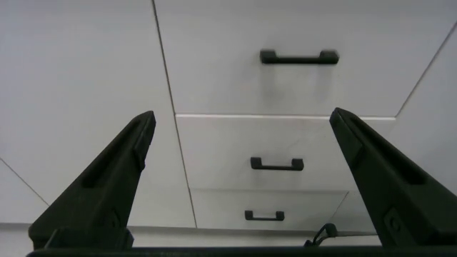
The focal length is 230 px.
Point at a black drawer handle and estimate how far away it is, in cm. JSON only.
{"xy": [327, 58], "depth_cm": 30.9}
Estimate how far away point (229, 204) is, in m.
0.57
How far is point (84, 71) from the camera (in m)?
0.34
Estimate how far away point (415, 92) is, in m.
0.37
